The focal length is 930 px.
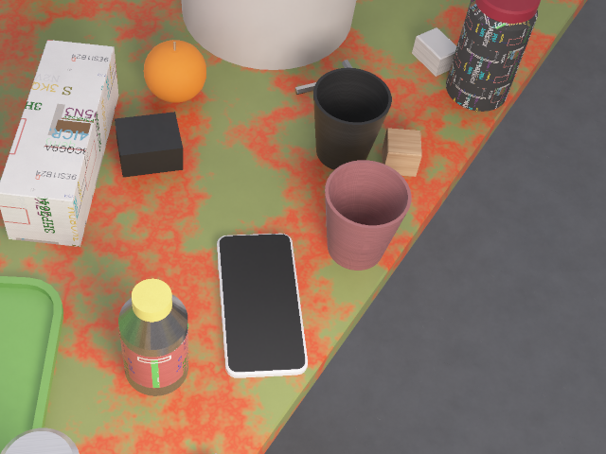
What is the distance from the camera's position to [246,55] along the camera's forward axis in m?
0.988

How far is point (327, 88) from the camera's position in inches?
35.55

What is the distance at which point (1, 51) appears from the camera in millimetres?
984

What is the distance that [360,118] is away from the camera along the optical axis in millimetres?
935

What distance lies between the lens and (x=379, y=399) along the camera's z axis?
69.26 inches

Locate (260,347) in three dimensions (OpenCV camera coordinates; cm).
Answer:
(-3.6, 10.3, 79.3)

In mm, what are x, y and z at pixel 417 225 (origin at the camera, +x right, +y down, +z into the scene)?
(109, -1, 896)

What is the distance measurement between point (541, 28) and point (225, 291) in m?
0.514

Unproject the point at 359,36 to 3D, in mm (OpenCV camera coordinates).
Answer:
(63, -213, 1047)

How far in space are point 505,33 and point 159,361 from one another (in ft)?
1.499

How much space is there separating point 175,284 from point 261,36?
0.290 m

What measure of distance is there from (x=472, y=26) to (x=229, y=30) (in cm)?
24.6

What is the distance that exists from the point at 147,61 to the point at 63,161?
0.554 ft

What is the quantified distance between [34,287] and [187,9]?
366mm

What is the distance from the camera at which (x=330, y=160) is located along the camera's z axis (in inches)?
36.05

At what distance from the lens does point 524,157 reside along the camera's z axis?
2.157 meters

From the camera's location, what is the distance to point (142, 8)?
3.424 feet

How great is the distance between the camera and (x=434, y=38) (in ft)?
3.330
